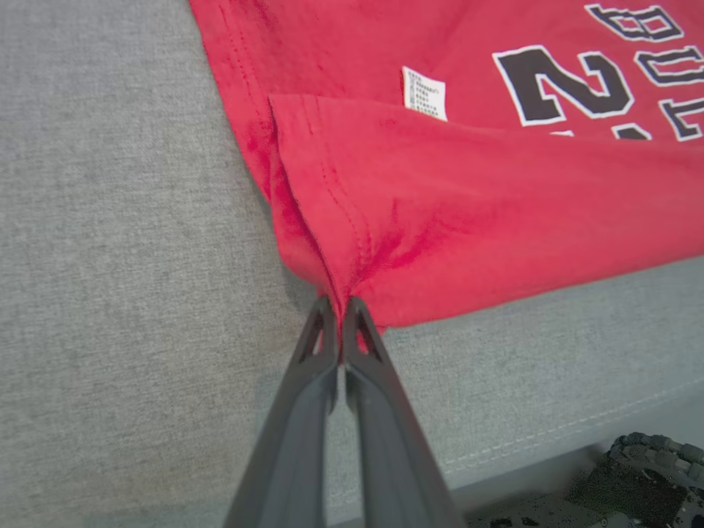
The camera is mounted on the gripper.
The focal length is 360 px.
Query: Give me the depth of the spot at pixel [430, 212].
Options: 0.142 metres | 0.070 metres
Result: 0.142 metres
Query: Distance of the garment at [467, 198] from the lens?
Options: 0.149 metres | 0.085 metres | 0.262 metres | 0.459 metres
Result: 0.149 metres
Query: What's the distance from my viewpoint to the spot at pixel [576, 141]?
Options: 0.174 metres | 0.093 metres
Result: 0.174 metres
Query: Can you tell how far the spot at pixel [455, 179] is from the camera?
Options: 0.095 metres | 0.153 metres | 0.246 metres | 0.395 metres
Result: 0.153 metres
